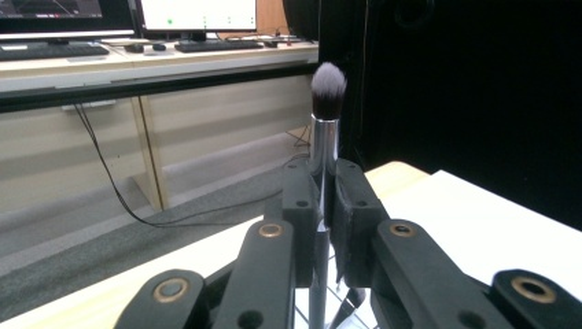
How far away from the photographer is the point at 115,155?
1220mm

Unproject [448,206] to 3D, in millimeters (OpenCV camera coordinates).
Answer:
(263, 70, 498)

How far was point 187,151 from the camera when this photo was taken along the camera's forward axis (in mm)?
1447

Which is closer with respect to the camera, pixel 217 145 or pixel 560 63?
pixel 560 63

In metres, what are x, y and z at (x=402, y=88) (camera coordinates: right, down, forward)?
(0.488, -0.334, 1.304)

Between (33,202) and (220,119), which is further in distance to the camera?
(220,119)

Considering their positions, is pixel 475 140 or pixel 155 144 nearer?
pixel 475 140

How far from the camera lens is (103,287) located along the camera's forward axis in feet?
1.167

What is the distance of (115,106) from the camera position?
114.7cm

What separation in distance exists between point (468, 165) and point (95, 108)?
1429 mm

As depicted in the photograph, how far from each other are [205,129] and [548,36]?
132.9 centimetres

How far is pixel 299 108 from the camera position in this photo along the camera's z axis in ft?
6.023

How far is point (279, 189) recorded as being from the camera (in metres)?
1.761

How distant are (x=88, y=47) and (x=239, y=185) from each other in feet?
3.222

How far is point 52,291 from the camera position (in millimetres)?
1098

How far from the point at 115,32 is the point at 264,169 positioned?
1.073 metres

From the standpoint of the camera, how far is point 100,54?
1166 mm

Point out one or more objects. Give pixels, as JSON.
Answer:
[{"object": "makeup brush", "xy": [324, 117]}]
